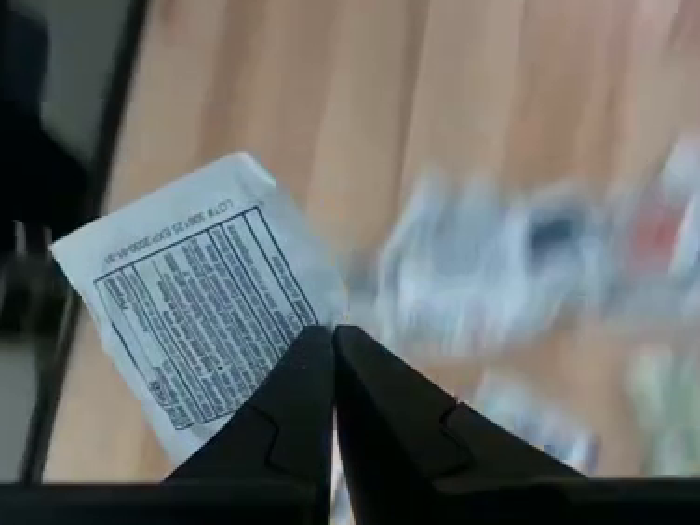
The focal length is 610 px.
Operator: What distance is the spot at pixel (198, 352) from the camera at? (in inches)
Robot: 4.3
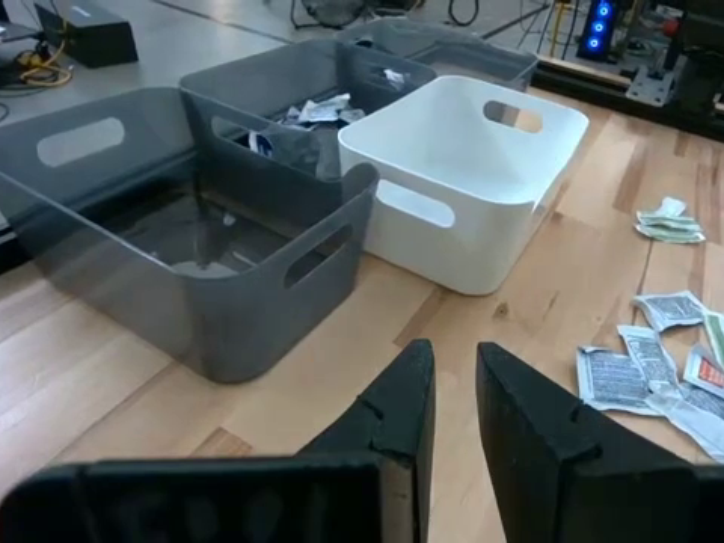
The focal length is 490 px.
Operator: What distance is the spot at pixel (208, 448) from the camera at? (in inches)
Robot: 9.6
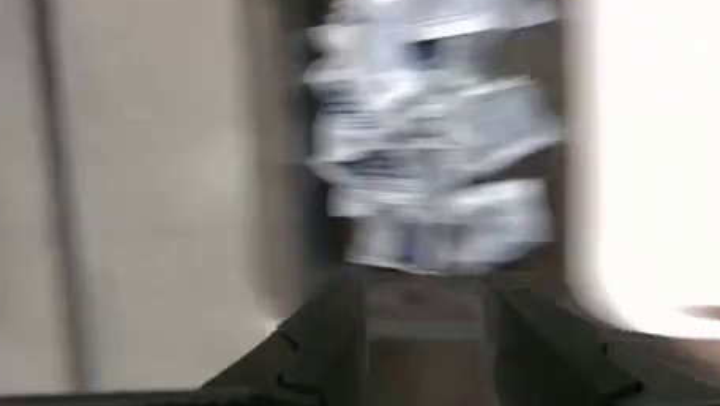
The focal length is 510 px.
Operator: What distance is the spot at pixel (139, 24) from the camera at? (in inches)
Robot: 13.9
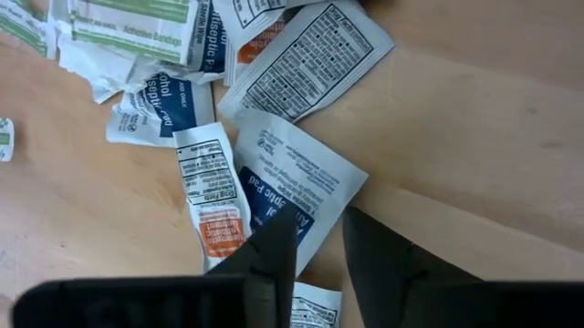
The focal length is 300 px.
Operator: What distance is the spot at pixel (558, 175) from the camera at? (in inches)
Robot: 3.5
